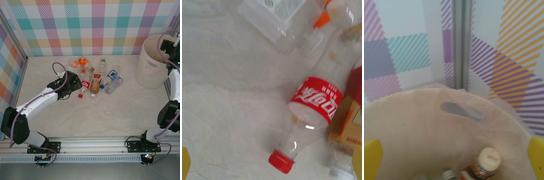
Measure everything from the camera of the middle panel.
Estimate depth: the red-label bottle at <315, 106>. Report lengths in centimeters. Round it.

I'd estimate 20 centimeters.

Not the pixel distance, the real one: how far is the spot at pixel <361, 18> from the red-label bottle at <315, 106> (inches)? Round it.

Approximately 8 inches.

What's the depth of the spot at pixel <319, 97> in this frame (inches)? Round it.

Around 8 inches.

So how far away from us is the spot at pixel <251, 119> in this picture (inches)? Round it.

Approximately 9 inches.

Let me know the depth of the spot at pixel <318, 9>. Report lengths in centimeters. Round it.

Looks like 26 centimeters.

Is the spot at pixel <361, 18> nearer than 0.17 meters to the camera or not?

No.

